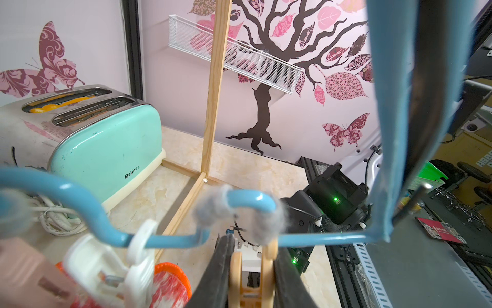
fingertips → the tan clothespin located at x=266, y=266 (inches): 1
